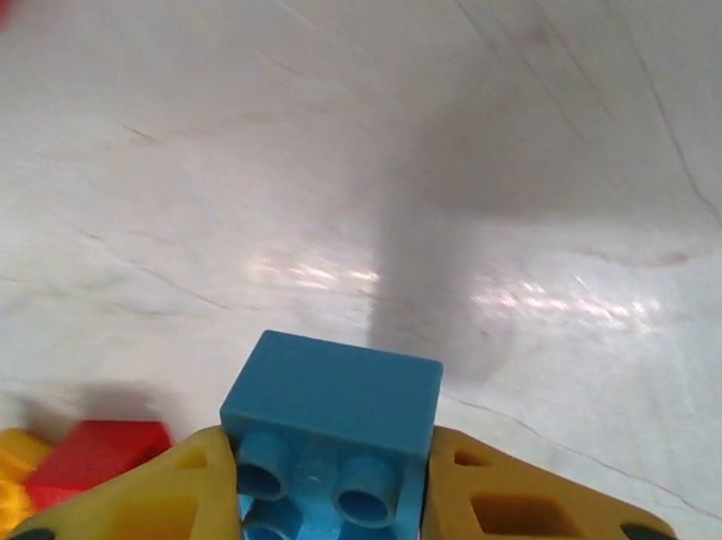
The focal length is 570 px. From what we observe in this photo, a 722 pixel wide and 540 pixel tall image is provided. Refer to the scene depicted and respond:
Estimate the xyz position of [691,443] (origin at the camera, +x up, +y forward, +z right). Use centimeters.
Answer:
(-4.1, 14.0, 7.8)

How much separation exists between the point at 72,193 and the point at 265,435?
0.113 metres

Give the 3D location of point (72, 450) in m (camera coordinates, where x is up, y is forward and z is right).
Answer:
(-0.062, 0.188, -0.099)

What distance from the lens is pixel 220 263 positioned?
0.155 m

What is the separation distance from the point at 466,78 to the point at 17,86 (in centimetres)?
12.0

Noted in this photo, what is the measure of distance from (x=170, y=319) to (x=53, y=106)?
0.225ft

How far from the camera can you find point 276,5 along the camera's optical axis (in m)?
0.119

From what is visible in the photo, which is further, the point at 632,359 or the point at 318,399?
the point at 632,359

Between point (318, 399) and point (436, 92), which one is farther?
point (436, 92)

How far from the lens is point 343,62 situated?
121 mm

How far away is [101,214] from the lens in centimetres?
15.9

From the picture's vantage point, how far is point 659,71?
0.350 feet

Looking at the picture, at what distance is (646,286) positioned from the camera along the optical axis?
4.95 inches

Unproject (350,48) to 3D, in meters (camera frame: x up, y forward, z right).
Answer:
(0.048, 0.119, -0.002)

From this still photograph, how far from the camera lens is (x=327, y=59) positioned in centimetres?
12.2

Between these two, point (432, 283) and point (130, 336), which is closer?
point (432, 283)

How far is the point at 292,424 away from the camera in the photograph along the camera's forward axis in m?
0.082

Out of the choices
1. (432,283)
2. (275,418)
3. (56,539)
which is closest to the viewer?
(56,539)

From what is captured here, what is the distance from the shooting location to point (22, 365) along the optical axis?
0.658ft

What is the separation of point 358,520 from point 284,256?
7.9 cm

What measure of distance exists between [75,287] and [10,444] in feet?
0.242

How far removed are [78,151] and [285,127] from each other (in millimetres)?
64

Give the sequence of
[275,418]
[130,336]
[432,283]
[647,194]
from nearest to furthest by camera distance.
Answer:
[275,418]
[647,194]
[432,283]
[130,336]
